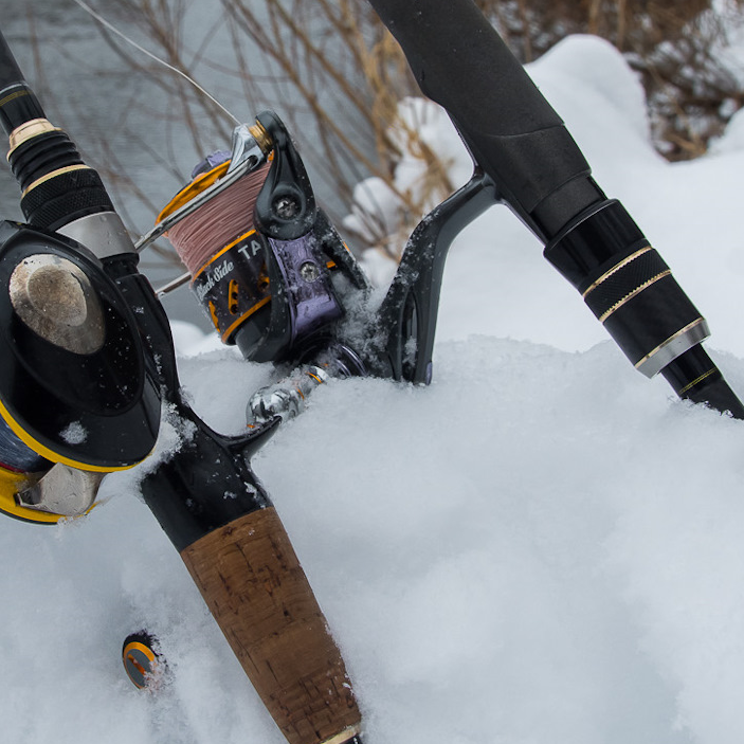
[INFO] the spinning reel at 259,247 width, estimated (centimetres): 7.0
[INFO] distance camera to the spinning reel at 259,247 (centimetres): 39.1
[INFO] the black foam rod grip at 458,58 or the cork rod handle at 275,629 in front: cork rod handle
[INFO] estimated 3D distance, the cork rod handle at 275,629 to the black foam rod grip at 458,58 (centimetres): 17.5
